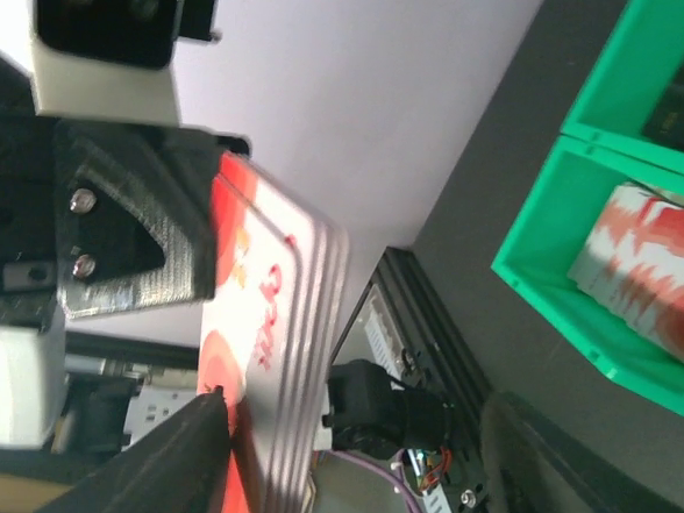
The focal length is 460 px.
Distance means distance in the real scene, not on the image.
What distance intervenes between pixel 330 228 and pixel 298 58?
1.872 ft

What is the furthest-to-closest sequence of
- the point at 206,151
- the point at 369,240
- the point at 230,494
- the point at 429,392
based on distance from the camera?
the point at 369,240, the point at 429,392, the point at 206,151, the point at 230,494

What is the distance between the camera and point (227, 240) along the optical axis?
0.102 metres

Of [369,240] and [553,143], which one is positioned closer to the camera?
[553,143]

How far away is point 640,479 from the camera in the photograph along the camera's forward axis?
316 mm

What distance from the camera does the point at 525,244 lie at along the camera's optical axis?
37.4cm

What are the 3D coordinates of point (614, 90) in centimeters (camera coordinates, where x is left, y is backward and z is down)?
(-20.1, -33.0, -12.2)

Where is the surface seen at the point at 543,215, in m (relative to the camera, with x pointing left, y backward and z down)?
(-0.163, -0.365, -0.033)

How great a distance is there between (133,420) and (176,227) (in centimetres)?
38.6

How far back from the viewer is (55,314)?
288 mm

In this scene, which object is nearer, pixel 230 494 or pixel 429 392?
pixel 230 494

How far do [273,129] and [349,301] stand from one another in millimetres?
340

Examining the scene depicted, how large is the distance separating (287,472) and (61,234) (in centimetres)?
11.5

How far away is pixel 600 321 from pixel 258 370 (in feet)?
1.027

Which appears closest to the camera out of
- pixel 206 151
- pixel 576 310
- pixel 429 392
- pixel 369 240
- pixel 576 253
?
pixel 206 151

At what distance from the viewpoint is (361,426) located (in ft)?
1.439

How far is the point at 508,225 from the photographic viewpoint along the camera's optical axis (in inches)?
19.65

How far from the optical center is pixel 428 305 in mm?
617

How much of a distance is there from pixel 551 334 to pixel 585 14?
327 mm

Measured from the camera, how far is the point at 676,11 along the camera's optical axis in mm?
312

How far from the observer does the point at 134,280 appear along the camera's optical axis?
0.130 metres

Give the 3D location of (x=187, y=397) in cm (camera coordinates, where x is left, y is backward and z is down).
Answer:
(15.1, -44.7, 13.8)
